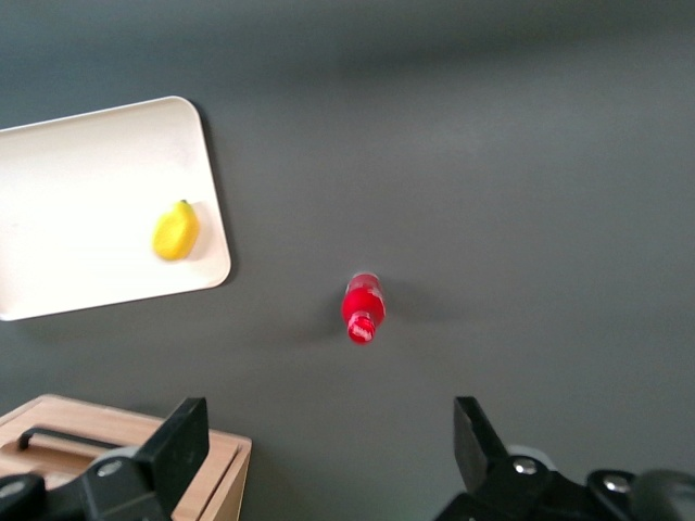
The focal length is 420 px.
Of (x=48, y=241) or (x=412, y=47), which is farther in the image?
(x=48, y=241)

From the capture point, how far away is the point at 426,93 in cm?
54.9

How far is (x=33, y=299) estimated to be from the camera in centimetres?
60.0

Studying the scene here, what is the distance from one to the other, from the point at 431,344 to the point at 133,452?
52.2 centimetres

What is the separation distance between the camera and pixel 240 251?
23.01 inches

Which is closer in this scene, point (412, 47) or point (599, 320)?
point (412, 47)

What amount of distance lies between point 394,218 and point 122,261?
388 millimetres

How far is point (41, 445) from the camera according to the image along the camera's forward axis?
53.7 cm

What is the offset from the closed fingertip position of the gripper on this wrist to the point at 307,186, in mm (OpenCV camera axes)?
(-51, -155, 414)

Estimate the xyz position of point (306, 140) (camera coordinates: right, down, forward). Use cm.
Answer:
(-6.1, -16.2, 56.0)

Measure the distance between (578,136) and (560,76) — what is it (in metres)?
0.08

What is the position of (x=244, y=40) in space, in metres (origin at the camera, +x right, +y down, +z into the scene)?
(-0.141, -0.290, 0.545)

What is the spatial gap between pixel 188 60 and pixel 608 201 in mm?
595

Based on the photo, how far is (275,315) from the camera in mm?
597

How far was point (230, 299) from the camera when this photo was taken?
59.5cm

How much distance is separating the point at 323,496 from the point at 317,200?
0.45 m

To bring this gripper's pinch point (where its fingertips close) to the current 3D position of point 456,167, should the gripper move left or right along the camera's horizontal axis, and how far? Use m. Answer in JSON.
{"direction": "right", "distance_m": 0.150}

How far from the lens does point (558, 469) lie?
622mm

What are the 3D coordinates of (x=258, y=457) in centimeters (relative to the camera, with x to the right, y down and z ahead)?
(-14.1, 29.8, 63.0)

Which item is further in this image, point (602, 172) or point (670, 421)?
point (670, 421)

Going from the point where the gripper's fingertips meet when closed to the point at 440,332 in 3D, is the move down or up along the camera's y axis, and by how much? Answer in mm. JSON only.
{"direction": "down", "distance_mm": 48}

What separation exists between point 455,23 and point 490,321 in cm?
40.2

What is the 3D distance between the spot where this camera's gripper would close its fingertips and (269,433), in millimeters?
525

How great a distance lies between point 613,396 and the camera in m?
0.60

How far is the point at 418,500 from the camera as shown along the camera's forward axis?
635 mm
